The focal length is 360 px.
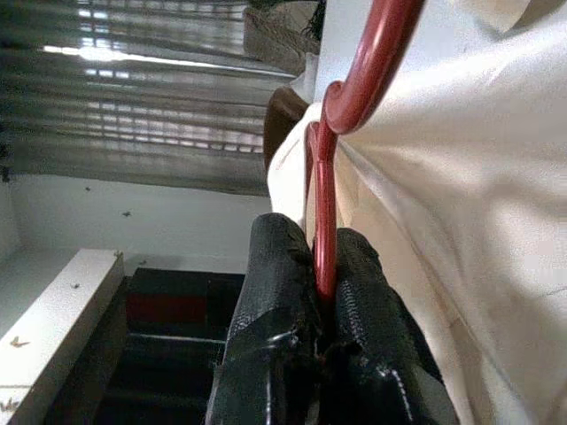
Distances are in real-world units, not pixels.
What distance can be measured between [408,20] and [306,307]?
0.150 feet

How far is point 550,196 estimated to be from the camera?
124 millimetres

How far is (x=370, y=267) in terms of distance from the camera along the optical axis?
70 mm

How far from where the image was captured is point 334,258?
0.226 ft

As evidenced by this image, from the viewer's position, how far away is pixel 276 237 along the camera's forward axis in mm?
74

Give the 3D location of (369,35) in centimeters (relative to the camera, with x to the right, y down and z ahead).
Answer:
(1.3, -2.5, 5.2)

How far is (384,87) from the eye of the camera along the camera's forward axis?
5.5 centimetres

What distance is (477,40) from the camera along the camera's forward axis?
16.9 cm

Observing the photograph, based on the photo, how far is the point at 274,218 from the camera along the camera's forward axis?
0.083m

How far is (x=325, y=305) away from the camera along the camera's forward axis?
2.59 inches

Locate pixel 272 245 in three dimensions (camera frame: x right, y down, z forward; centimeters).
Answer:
(-0.2, 0.8, 7.2)

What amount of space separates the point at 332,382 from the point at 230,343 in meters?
0.018

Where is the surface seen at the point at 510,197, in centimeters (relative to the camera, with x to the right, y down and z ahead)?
(8.5, -0.4, 13.4)

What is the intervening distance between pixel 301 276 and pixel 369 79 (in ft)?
0.114

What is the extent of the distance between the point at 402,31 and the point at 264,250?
0.044 metres

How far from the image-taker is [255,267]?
68mm
